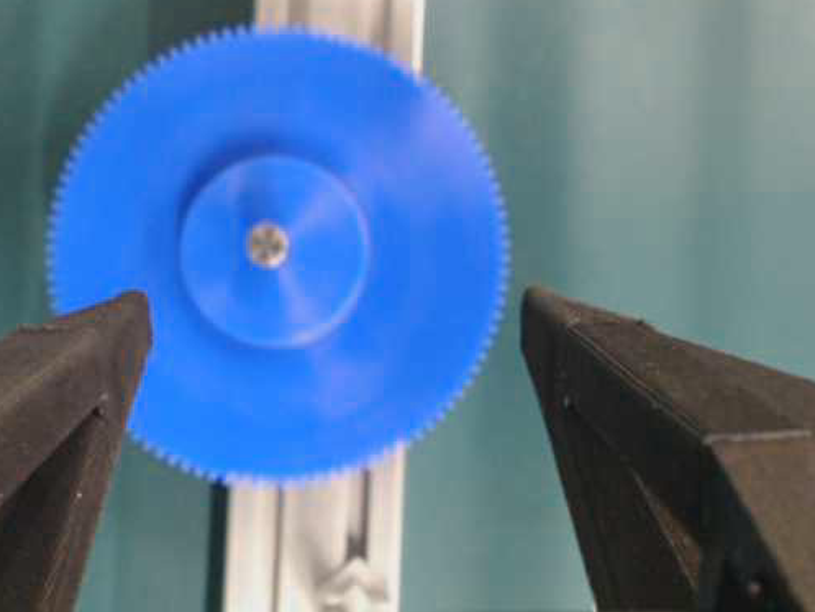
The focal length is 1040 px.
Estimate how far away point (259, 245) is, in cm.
31.7
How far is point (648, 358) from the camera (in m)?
0.123
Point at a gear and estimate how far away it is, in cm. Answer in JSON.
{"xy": [297, 200], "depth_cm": 33.7}
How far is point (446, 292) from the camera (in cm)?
34.2
